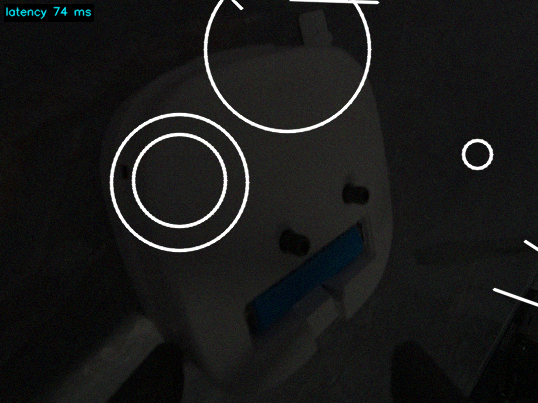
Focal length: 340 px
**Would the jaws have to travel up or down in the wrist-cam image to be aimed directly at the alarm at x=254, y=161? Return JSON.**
{"estimate": "up"}

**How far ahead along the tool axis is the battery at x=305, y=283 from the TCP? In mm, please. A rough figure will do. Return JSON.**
{"estimate_mm": 20}

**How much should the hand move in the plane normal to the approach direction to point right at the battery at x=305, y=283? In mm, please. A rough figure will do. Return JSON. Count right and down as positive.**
{"right_mm": 7, "down_mm": -8}

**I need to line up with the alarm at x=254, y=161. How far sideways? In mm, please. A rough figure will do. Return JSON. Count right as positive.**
{"right_mm": -7}

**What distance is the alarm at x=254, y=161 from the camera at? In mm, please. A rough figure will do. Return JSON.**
{"estimate_mm": 92}

